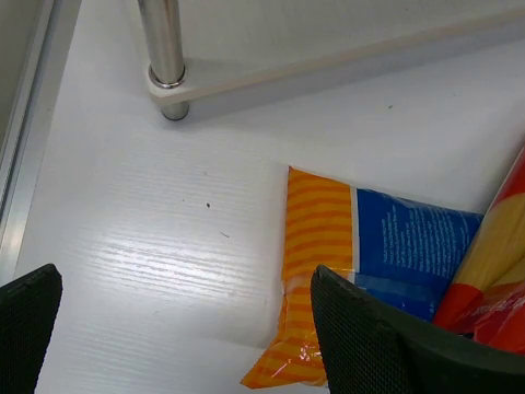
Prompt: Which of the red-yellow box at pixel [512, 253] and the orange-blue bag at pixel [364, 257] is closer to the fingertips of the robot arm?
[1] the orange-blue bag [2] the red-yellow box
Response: [1] the orange-blue bag

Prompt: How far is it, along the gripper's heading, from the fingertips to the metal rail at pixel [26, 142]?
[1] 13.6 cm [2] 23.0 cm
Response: [2] 23.0 cm

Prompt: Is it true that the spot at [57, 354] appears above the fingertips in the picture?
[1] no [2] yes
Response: [1] no

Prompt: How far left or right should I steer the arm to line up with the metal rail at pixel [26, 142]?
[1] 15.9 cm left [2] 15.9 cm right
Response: [1] 15.9 cm left

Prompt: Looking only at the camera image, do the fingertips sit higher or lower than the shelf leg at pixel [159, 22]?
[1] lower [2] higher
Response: [1] lower

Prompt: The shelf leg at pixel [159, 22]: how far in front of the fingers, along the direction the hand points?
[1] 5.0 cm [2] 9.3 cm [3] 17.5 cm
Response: [3] 17.5 cm

